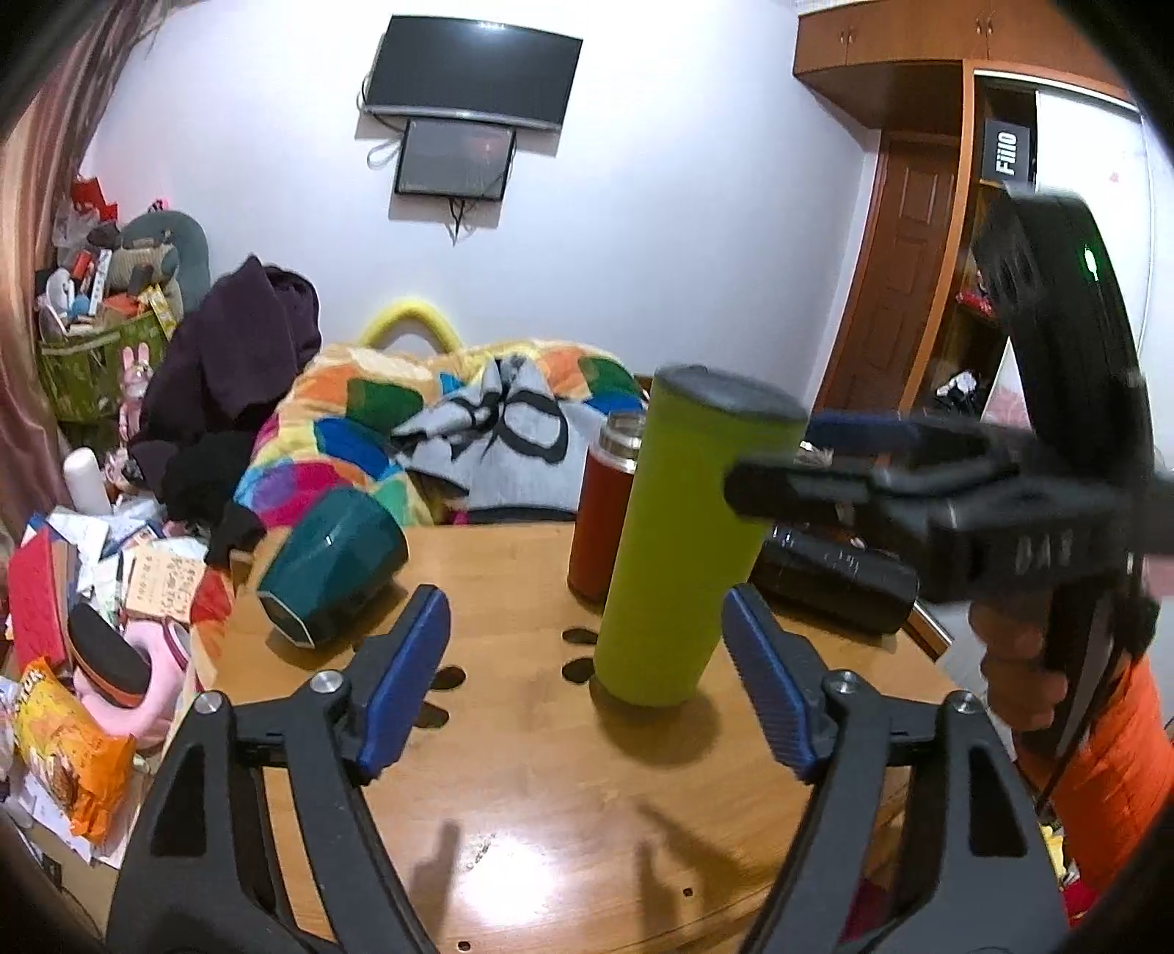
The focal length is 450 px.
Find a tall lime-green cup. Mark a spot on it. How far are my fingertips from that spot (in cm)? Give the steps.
Where the fingertips would meet: at (587, 591), depth ≈ 13.1 cm
Tall lime-green cup: at (679, 544), depth ≈ 17.3 cm
Ahead = object depth - fingertip depth = 17.3 - 13.1 = 4.2 cm
Right of the fingertips ≈ 3.6 cm
Down from the fingertips ≈ -0.7 cm
Distance = √(ahead² + right² + down²) = √(4.2² + 3.6² + (-0.7)²) = 5.6 cm
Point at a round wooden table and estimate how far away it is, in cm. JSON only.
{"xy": [529, 793], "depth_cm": 17.5}
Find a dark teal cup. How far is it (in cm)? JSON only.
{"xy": [331, 566], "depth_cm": 21.9}
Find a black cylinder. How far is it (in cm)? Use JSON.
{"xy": [837, 580], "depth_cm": 30.1}
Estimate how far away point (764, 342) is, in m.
2.184
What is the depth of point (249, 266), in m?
0.662
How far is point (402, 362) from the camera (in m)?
0.905
